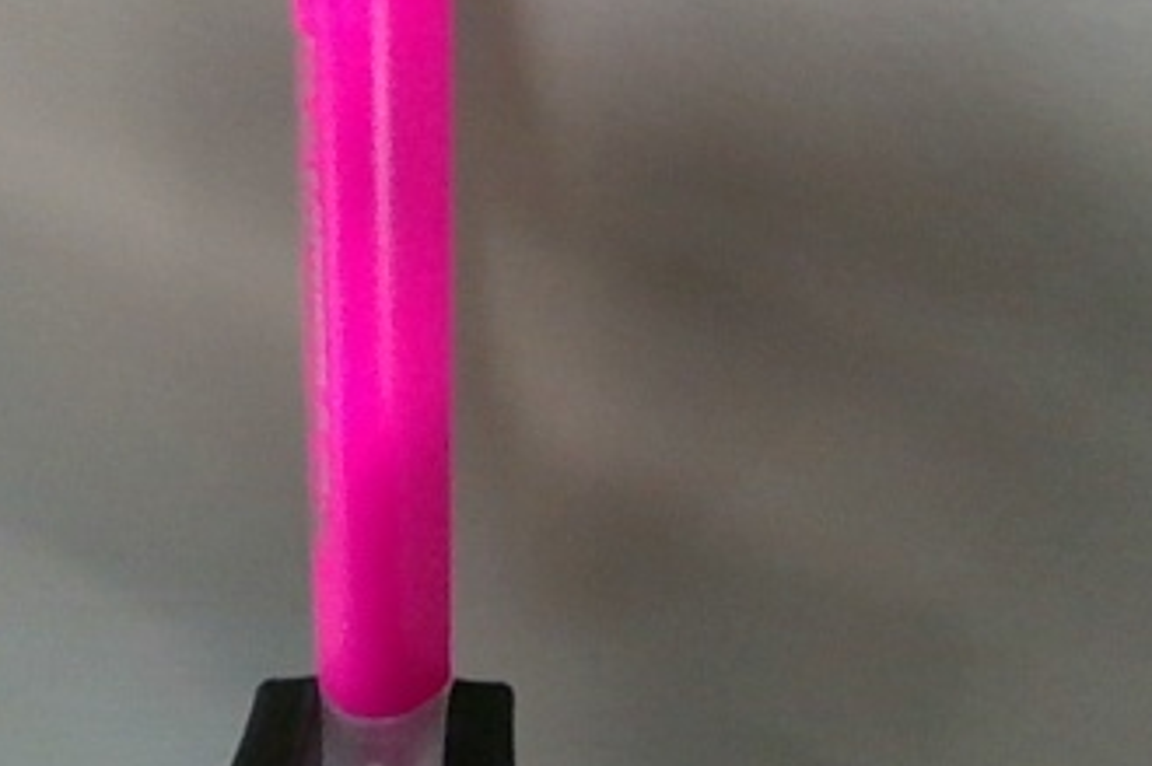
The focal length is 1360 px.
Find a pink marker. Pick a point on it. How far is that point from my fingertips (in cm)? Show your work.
Where the fingertips would meet: pixel (380, 765), depth ≈ 16.4 cm
Pink marker: pixel (379, 309), depth ≈ 13.2 cm
Ahead = object depth − fingertip depth = 13.2 − 16.4 = -3.2 cm
Right of the fingertips ≈ 0.2 cm
Down from the fingertips ≈ -5.7 cm
Straight-line distance = √(ahead² + right² + down²) = √((-3.2)² + 0.2² + (-5.7)²) = 6.5 cm
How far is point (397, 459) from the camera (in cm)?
13.6
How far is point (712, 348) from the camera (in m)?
0.167
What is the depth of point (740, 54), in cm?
15.5
